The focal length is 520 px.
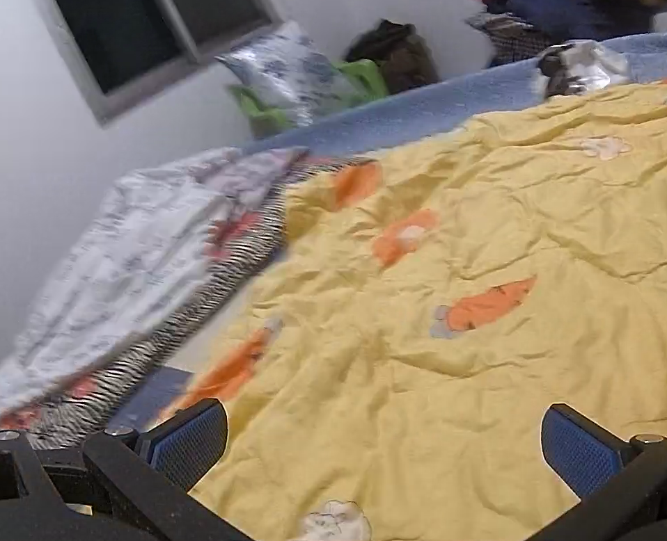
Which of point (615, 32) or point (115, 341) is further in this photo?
point (615, 32)

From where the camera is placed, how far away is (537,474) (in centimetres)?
26.7

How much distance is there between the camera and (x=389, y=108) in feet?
4.181

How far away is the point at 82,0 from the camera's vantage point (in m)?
1.834

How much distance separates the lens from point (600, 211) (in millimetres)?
438

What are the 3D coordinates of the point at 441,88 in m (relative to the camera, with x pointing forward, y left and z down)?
(1.153, -0.246, -0.429)

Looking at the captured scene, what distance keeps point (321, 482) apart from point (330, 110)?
203.7cm

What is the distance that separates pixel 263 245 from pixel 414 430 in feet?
2.042

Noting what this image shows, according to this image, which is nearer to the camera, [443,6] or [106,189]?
[106,189]

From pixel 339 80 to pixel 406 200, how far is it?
5.767ft

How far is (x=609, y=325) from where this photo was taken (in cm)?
33.1

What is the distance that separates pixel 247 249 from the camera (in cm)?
91.5

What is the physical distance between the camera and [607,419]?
0.271 meters

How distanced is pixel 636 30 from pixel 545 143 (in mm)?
1284

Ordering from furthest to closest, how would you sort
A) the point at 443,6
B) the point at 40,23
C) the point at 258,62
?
1. the point at 443,6
2. the point at 258,62
3. the point at 40,23

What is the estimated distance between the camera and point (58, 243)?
1.756 meters

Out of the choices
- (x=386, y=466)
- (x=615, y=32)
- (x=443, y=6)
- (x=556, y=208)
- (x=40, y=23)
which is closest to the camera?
(x=386, y=466)

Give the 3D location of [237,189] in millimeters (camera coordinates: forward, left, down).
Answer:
(1114, 211, -176)

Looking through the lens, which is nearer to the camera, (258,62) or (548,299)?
(548,299)

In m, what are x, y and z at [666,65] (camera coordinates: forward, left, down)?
(0.756, -0.596, -0.386)

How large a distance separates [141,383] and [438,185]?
52.7cm

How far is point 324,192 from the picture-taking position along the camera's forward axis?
2.680ft

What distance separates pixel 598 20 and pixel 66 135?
195.6 centimetres
